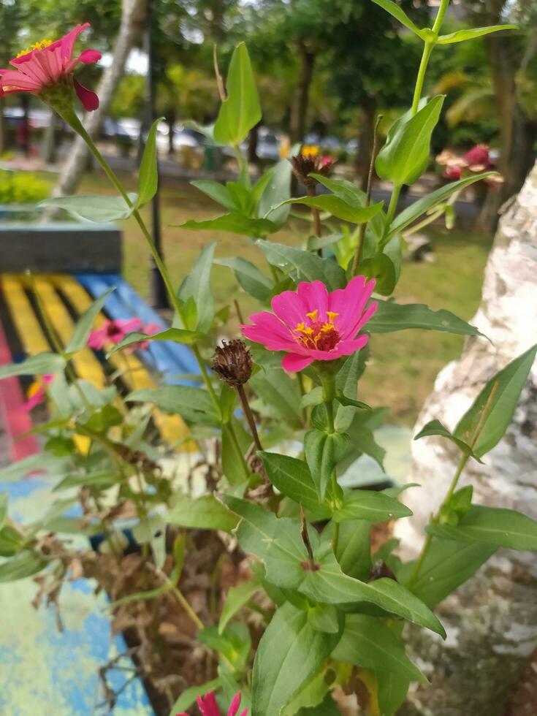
Where along the depth axis is the thin plant stem @ (367,198), counting from the camera? Answer in a sentence. Answer: The depth is 44 centimeters.
What is the distance between the camera and the green leaf @ (365,592)? Tell me briefly. Answer: Roughly 43 centimeters from the viewpoint.
Tell me how far into the scene the green stem @ (147,237) sits, measured from the camera. Tell me briefly. Answer: Looks like 46 centimeters.
